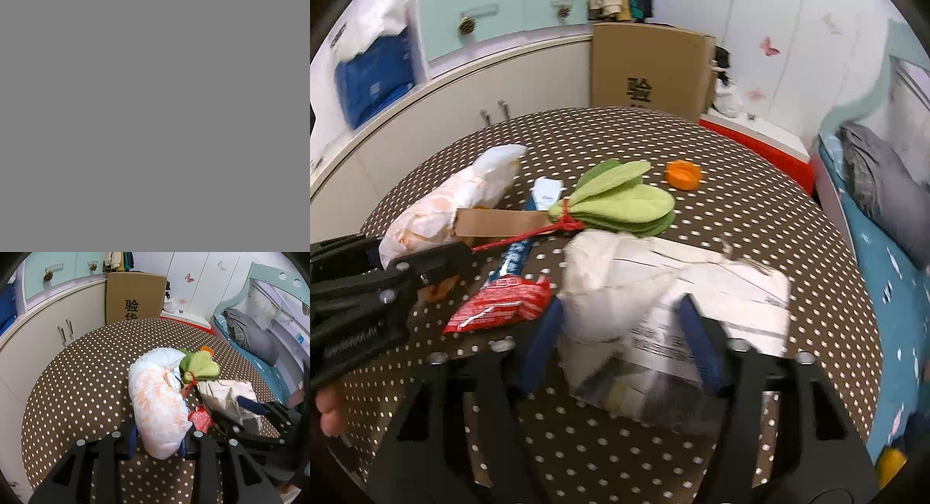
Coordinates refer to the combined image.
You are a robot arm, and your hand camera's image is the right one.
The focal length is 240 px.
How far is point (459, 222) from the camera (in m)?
0.105
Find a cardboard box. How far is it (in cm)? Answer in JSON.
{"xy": [651, 66], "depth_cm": 70.6}
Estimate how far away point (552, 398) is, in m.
0.098
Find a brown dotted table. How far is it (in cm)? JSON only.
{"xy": [755, 186], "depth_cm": 21.1}
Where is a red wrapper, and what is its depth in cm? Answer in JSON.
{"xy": [500, 305], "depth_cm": 10.7}
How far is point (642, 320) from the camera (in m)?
0.106
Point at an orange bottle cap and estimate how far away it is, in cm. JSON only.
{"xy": [683, 174], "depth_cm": 19.5}
